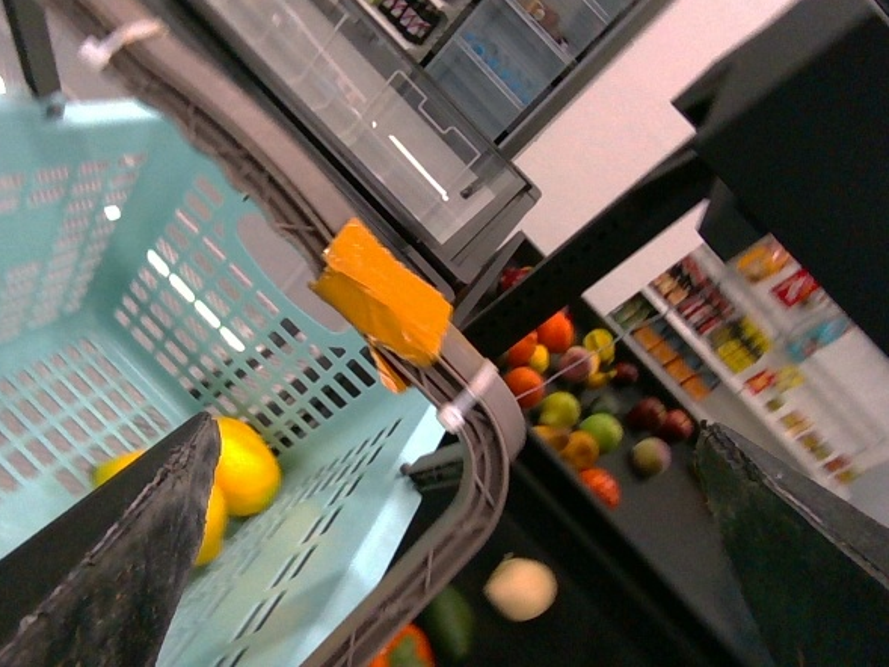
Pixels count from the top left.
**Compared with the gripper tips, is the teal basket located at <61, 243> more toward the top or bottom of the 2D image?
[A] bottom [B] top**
B

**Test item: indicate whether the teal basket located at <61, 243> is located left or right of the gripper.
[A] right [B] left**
B

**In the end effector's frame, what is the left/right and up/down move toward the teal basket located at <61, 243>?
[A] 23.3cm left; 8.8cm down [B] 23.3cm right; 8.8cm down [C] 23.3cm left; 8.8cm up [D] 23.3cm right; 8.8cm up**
A

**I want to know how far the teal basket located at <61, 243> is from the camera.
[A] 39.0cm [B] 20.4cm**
A

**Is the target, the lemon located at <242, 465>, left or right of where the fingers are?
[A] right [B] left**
B

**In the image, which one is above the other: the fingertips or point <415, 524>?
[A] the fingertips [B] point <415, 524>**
A

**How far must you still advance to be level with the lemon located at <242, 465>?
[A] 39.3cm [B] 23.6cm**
B

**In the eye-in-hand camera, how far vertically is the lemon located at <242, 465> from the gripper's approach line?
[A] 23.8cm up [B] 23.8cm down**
B

